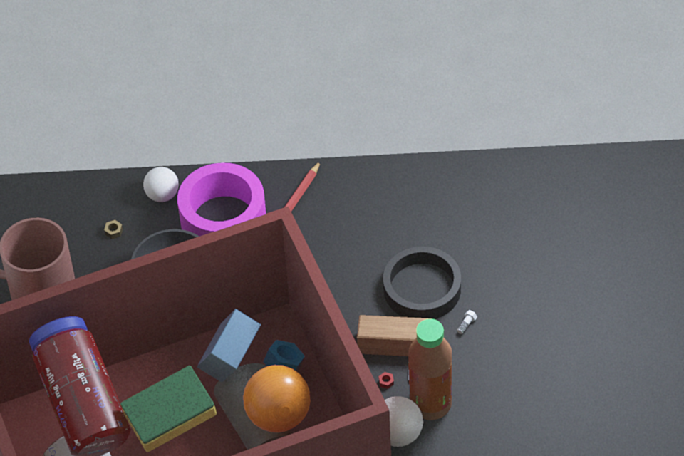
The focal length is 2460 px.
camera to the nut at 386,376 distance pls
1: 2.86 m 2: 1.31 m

1: 2.86 m

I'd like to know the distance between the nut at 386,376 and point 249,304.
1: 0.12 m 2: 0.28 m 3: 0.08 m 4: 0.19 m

4: 0.19 m

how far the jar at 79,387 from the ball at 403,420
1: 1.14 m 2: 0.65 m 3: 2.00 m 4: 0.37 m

4: 0.37 m

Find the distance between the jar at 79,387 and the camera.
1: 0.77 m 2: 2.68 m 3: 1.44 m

2: 2.68 m

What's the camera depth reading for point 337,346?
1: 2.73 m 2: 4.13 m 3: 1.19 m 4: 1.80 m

1: 2.73 m

